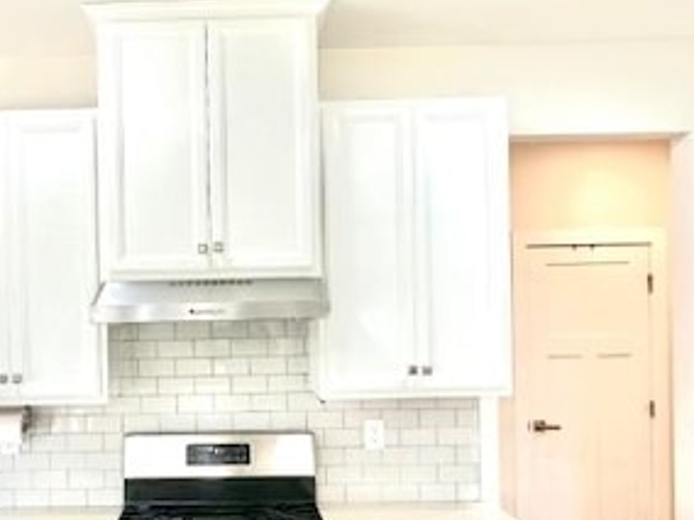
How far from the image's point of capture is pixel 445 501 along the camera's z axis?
3.12 metres

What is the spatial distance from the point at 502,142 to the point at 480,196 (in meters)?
0.20

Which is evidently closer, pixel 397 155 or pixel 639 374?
pixel 397 155

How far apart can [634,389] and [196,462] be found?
11.1ft

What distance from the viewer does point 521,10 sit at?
117 inches

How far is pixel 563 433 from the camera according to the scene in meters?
5.35

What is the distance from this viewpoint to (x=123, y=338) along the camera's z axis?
2.98m

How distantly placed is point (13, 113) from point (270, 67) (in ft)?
2.89

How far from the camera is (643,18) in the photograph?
3.15 meters

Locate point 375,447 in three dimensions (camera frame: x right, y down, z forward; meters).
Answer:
(0.10, 0.71, 3.10)

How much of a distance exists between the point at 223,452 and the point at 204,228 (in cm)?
86

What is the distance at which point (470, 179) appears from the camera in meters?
2.89

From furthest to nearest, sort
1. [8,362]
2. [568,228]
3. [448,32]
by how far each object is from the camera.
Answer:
[568,228] → [448,32] → [8,362]

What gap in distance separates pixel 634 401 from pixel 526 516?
3.20 ft

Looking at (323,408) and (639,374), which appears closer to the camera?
(323,408)

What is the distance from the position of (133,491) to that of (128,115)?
4.42 ft

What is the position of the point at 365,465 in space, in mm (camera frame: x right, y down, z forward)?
(61, 773, 3097)

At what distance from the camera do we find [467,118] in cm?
290

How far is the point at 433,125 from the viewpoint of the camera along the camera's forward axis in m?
2.88

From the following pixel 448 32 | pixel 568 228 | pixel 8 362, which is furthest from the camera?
pixel 568 228

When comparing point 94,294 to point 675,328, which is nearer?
point 94,294

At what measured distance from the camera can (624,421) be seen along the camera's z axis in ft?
17.7

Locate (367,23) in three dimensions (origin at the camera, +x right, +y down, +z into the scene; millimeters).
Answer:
(56, -814, 2974)
